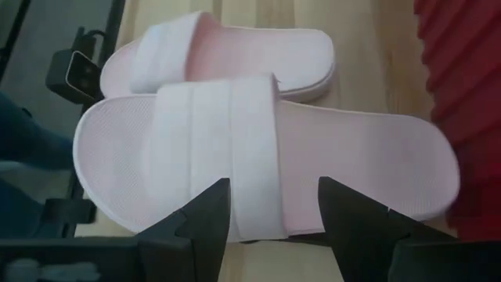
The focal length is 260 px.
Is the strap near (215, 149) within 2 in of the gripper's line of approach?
yes
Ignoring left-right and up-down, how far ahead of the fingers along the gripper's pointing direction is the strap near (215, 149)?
about 3.4 cm
